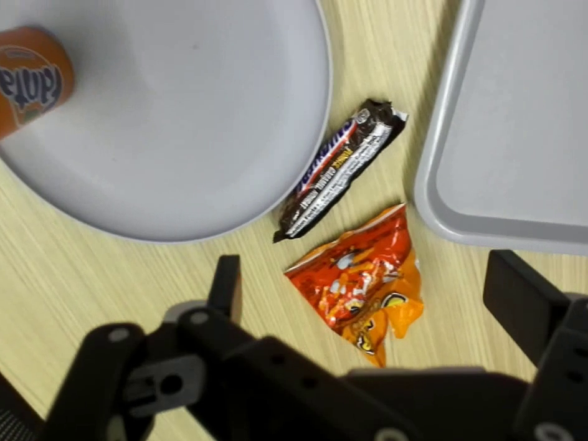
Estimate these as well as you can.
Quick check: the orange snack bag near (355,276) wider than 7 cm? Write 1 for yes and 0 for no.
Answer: 1
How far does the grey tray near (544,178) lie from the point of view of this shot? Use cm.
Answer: Around 36.0 cm.
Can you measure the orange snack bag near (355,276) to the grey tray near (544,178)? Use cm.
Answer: They're about 16.7 cm apart.
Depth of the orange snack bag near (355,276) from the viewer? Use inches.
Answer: 14.4 in.
